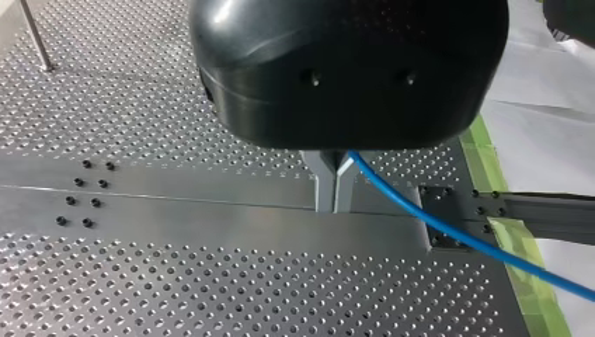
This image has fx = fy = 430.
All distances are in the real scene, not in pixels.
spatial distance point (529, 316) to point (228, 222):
37.0 centimeters
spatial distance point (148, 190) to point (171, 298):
15.5 centimeters
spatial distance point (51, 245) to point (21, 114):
23.7 centimeters
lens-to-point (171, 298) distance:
46.1 centimeters
